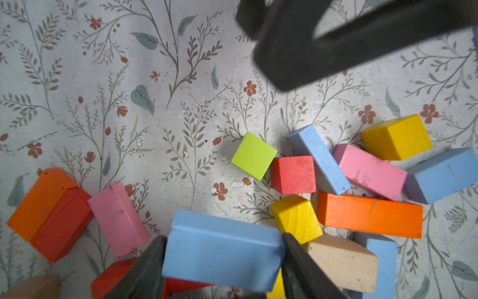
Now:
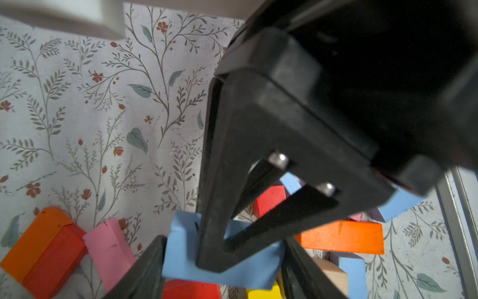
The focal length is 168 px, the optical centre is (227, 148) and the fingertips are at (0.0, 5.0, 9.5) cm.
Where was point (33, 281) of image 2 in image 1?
[41, 241]
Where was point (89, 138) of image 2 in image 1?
[89, 96]
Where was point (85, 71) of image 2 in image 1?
[81, 16]
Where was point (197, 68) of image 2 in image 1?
[211, 13]
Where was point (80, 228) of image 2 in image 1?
[85, 192]
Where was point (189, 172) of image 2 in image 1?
[200, 137]
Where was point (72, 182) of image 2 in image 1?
[74, 144]
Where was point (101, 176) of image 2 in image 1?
[105, 138]
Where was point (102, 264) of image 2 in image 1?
[110, 230]
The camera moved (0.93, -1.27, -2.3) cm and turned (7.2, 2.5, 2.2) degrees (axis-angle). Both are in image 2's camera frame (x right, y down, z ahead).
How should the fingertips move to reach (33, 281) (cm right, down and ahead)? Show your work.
In image 1: (41, 241)
Lens distortion: small
Without the rotation = (41, 241) rotated by (-7.2, -2.5, -2.2) degrees = (10, 286)
Parallax in x = 10 − 33 = -23 px
Pixels from centre = 10 − 227 = -217 px
Depth = (focal length × move right − pixels from centre × move ahead) / parallax = (168 × 0.93 − (-217) × (-2.3)) / (-23) = (156.24 − 499.1) / (-23) = -342.86 / (-23) = 14.9 cm
Right of the camera ≈ -17.4 cm
Down from the camera ≈ 11.2 cm
Offset = (right, down, depth) − fingertips = (-17.4, 11.2, 14.9) − (0.0, 5.0, 9.5) = (-17.4, 6.2, 5.4) cm
Between the fingers? no
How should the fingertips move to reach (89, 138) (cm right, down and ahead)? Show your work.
In image 1: (89, 96)
Lens distortion: small, but non-square pixels can throw off triangulation
Depth by eye ≈ 19.1 cm
Right of the camera = (x − centre x) × depth / focal length = (89 − 227) × 19.1 / 168 = -15.7 cm
Down from the camera = (y − centre y) × depth / focal length = (138 − 148) × 19.1 / 168 = -1.1 cm
Offset = (right, down, depth) − fingertips = (-15.7, -1.1, 19.1) − (0.0, 5.0, 9.5) = (-15.7, -6.1, 9.6) cm
Between the fingers? no
